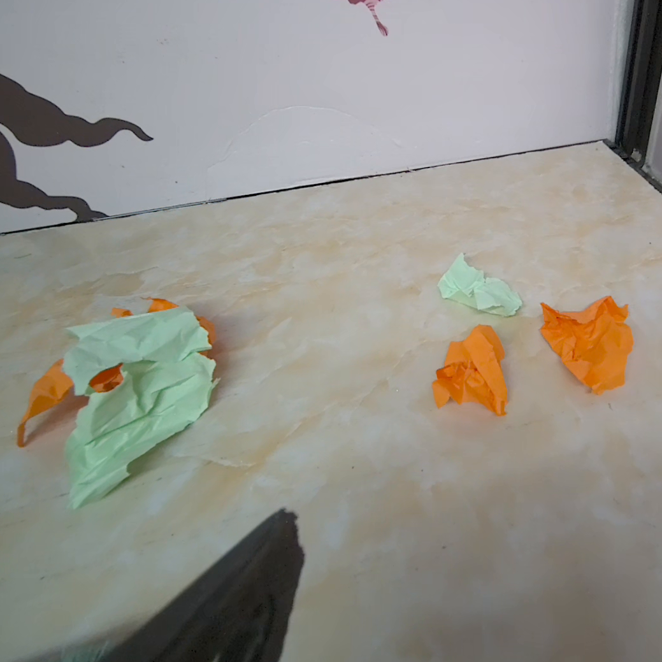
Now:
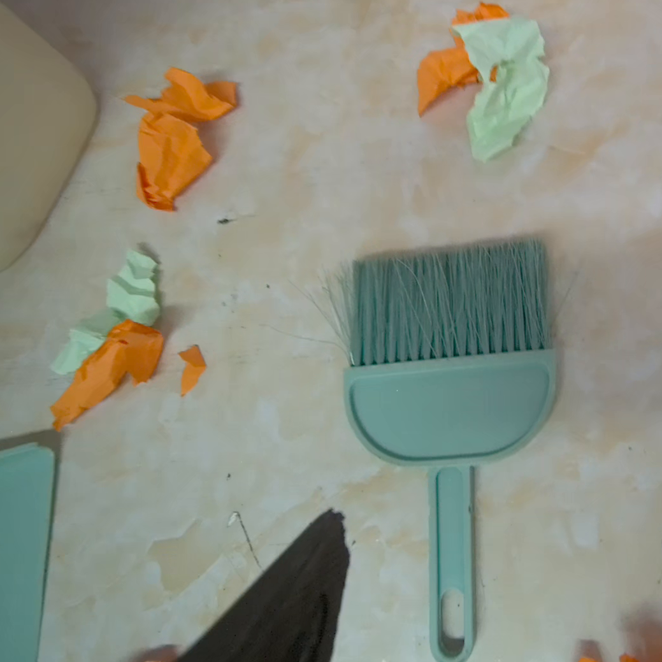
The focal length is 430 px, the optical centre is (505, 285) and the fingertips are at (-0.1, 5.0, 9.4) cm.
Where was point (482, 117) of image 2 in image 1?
[94, 438]
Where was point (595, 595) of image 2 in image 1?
out of view
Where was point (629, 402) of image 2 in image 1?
out of view
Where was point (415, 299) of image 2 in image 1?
out of view
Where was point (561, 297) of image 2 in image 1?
out of view
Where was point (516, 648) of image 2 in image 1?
out of view
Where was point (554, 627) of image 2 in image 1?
out of view
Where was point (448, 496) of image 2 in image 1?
out of view
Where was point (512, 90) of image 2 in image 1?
[154, 394]
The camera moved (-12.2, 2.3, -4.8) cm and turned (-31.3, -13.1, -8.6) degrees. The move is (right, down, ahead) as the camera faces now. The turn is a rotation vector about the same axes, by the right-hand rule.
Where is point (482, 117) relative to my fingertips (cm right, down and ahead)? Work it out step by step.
Same point in image 1: (94, 438)
Lens distortion: small
Corrected for the turn = (94, 438) rotated by (31.3, 13.1, 8.6) degrees = (253, 144)
Shift in x = 253 - 482 = -229 px
Pixels from centre = 253 - 505 = -252 px
Depth = (focal length * move right - pixels from centre * move ahead) / shift = (430 * (-12.2) - (-252) * (-4.8)) / (-229) = (-5246 - 1209.6) / (-229) = -6455.6 / (-229) = 28.2 cm
Right of the camera: about -1.6 cm
Down from the camera: about -10.3 cm
Offset = (right, down, depth) - fingertips = (-1.6, -10.3, 28.2) - (-0.1, 5.0, 9.4) = (-1.5, -15.3, 18.8) cm
Between the fingers? no
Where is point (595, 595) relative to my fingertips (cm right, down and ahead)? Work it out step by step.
Same point in image 1: out of view, so can't triangulate
Depth by eye: about 20.2 cm
Right of the camera: about 4.2 cm
Down from the camera: about 13.7 cm
Offset = (right, down, depth) - fingertips = (4.2, 13.7, 20.2) - (-0.1, 5.0, 9.4) = (4.3, 8.7, 10.8) cm
Between the fingers? no
